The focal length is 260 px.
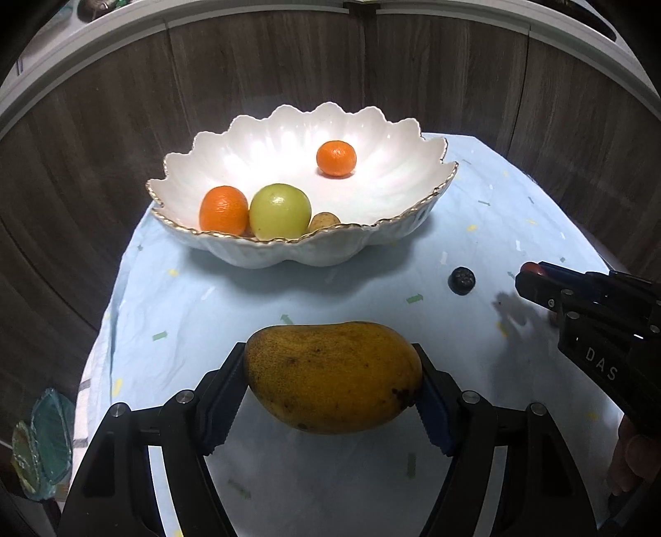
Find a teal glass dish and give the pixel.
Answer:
[43,442]

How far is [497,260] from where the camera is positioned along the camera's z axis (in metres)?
0.19

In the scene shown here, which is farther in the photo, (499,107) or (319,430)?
(499,107)

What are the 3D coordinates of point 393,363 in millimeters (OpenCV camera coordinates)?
(23, 34, 84)

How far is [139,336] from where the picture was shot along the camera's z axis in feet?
0.50

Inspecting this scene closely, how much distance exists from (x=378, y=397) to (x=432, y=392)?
20 millimetres

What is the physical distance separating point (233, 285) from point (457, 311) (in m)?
0.17

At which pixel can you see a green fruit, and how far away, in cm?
[280, 211], 17.3 cm

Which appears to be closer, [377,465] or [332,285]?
[377,465]

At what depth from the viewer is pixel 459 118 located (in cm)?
41.0

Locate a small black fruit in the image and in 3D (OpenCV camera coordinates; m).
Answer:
(461,281), at (0.098, 0.009, 0.172)

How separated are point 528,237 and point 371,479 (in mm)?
266

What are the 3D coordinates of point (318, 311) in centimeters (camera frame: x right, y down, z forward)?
(-0.8, 2.9, 17.1)

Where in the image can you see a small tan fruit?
(324, 222)

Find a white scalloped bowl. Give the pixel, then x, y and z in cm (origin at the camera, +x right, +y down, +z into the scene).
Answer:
(388,239), at (3.8, -1.9, 16.4)

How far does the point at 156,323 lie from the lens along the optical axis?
0.16 meters

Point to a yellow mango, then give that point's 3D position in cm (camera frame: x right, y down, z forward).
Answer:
(333,377), at (0.1, 3.7, 8.1)

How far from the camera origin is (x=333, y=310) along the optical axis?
0.560ft

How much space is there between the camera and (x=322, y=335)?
0.313 feet

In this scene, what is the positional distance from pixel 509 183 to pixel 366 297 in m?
0.29

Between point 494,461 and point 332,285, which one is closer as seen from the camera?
point 494,461

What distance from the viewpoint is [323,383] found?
0.265ft

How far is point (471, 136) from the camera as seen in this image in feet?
1.26
